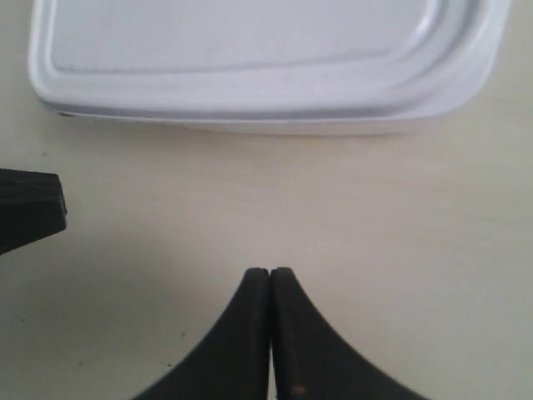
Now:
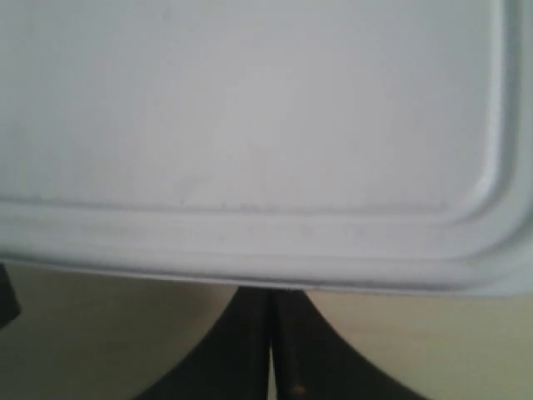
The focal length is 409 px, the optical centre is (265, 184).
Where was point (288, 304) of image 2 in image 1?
on the gripper
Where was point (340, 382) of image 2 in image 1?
on the gripper
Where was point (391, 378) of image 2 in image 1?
on the gripper
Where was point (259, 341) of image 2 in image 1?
on the gripper
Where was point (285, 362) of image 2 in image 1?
on the gripper
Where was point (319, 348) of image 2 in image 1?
on the gripper
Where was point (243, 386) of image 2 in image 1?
on the gripper
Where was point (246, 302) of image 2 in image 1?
on the gripper
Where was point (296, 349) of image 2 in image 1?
on the gripper
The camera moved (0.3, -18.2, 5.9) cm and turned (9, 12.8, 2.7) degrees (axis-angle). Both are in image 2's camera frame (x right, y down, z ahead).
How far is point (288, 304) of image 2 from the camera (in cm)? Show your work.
In image 1: it moves with the camera, so can't triangulate
Depth by eye ≈ 9.3 cm
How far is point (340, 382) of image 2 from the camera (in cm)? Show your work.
In image 1: it moves with the camera, so can't triangulate
Depth by eye ≈ 6.4 cm
